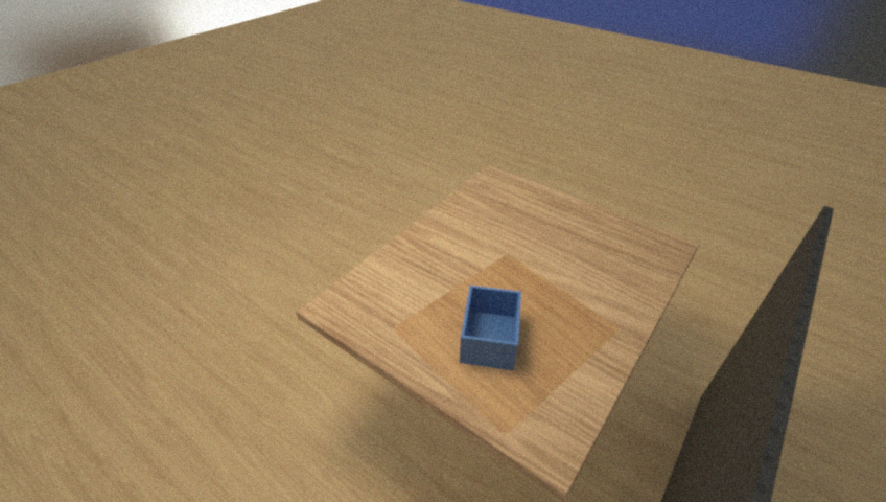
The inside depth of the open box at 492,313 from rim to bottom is 83 mm.
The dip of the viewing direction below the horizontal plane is 41 degrees.
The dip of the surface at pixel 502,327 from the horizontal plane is 0 degrees.
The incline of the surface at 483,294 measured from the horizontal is 89 degrees.
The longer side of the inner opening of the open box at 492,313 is 145 mm.
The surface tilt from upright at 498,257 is 90 degrees.
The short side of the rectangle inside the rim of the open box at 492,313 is 108 mm.
